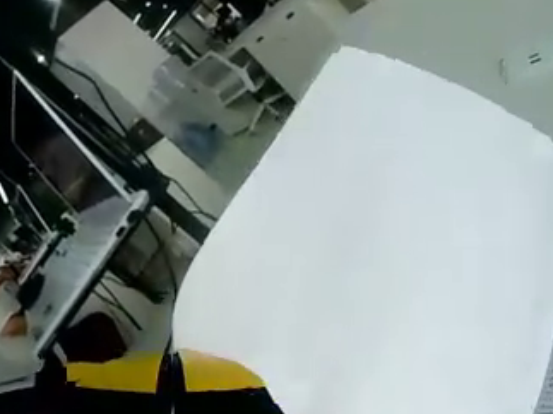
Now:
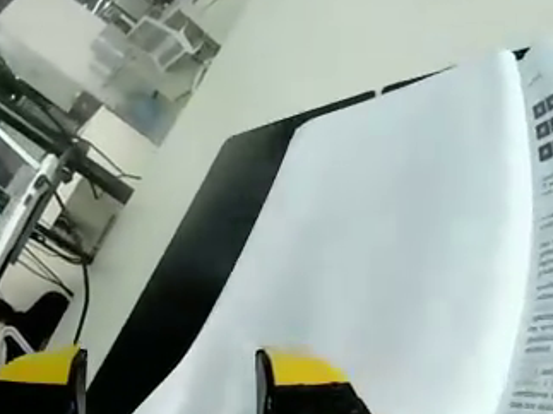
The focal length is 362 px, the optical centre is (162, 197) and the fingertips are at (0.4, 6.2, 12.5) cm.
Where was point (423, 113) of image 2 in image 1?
[472, 190]
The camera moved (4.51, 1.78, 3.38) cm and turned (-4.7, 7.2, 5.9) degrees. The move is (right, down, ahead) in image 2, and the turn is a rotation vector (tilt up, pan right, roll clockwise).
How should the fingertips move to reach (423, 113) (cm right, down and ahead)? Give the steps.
Same point in image 1: (472, 190)
Lens distortion: too large to triangulate
Depth ≈ 17.6 cm
Right of the camera ≈ 16.1 cm
Down from the camera ≈ -5.2 cm
From the fingertips = (right, down, depth) - fingertips = (16.1, -5.2, 17.6) - (0.4, 6.2, 12.5) = (15.7, -11.4, 5.1) cm
Is that point where the fingertips would close? no
